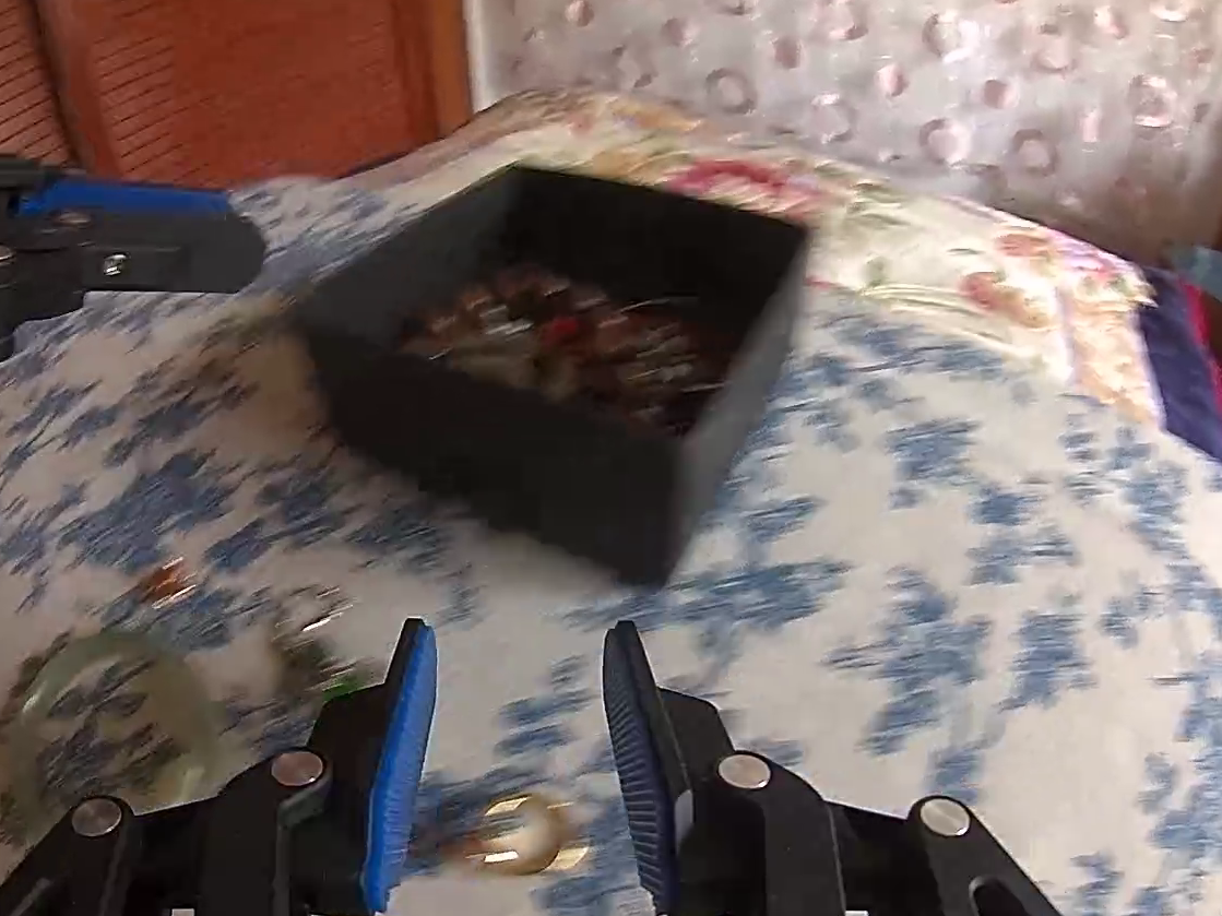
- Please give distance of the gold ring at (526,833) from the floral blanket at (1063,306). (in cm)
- Around 110.2cm.
